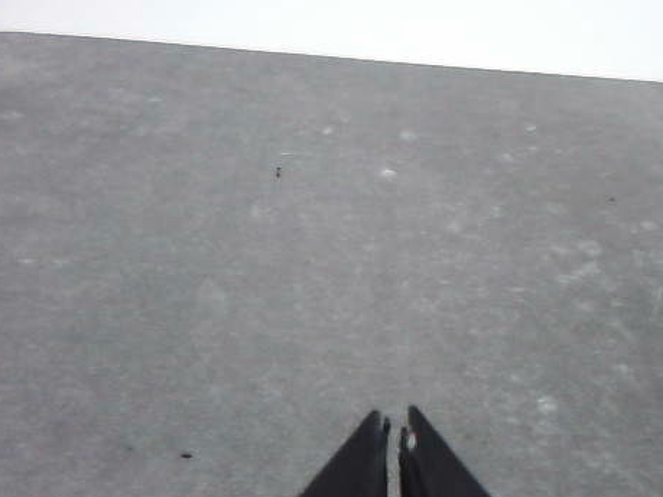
Operator: How far is the spot at pixel column 208, row 75 from me, looking through this camera in mm?
Robot: approximately 635 millimetres
Operator: Work out how far the spot at pixel column 525, row 276 is from the camera's viewpoint. [mm]
Robot: approximately 369 millimetres
Operator: what depth is the spot at pixel column 647, row 269 at
[mm]
Robot: approximately 380 millimetres
Operator: Depth of the spot at pixel column 174, row 48 minus depth of the spot at pixel column 387, row 321 in mm?
Robot: approximately 374 millimetres
